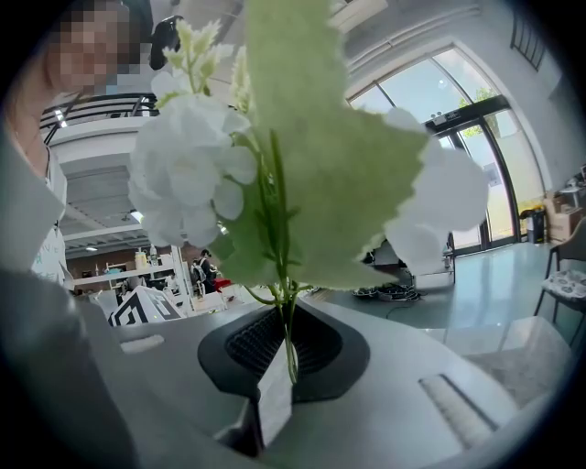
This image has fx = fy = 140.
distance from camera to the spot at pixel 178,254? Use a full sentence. The distance between the lens and the spot at pixel 178,254 is 112.3 cm.
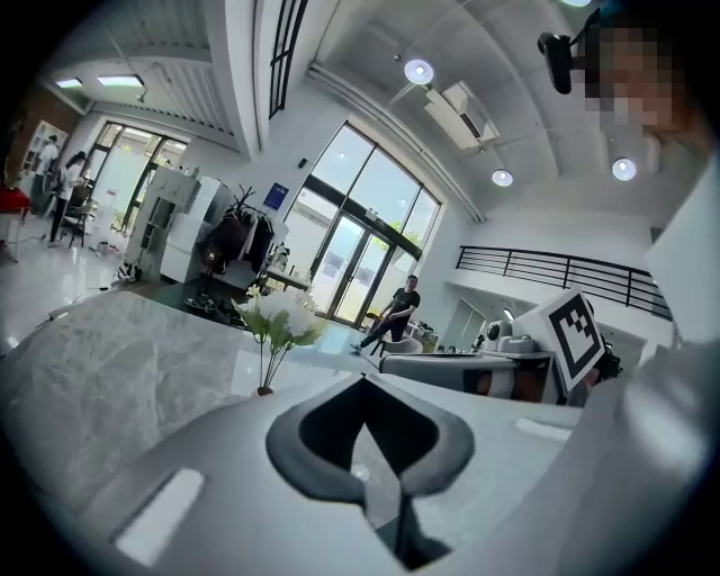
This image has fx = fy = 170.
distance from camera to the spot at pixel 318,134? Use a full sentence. The distance between the lens and the spot at pixel 318,134 is 270.1 cm.
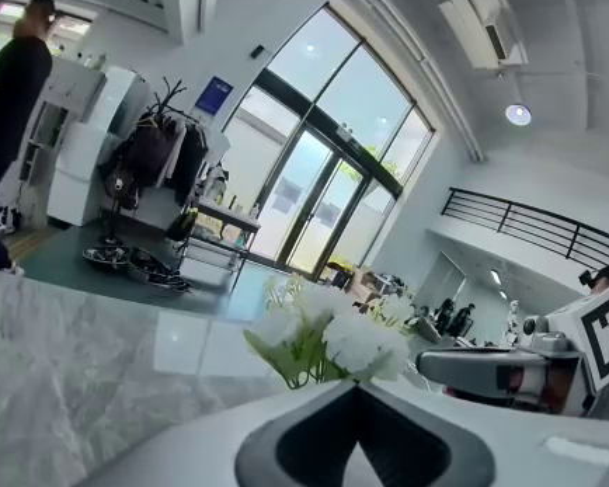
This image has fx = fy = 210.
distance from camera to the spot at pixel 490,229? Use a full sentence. The distance between the lens and the spot at pixel 490,229 is 348.6 cm.
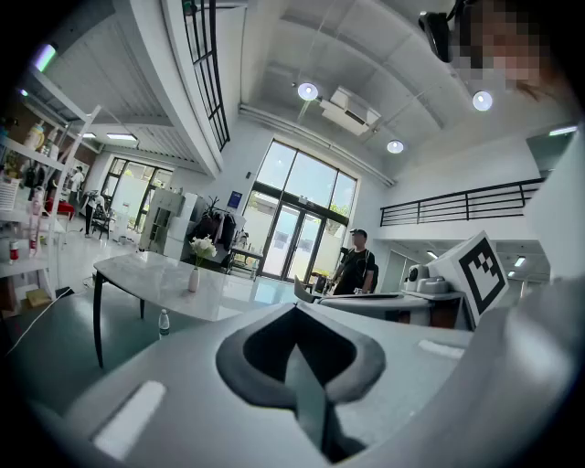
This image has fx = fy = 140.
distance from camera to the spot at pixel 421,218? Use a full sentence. The distance between the lens and the spot at pixel 421,218 is 329.8 cm.
